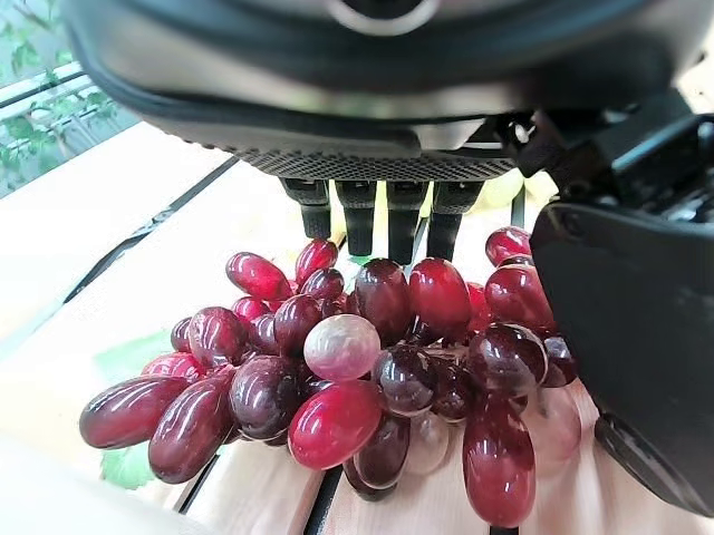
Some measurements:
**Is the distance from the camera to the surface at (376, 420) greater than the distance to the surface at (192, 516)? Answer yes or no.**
No.

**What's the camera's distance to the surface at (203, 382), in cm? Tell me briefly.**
The surface at (203, 382) sits about 9.9 centimeters away.

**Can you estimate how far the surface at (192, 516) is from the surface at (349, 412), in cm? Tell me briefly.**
That's roughly 8.6 centimeters.

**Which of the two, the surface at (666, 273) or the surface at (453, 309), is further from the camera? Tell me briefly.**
The farther one is the surface at (453, 309).

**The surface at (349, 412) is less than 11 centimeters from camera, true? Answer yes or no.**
Yes.

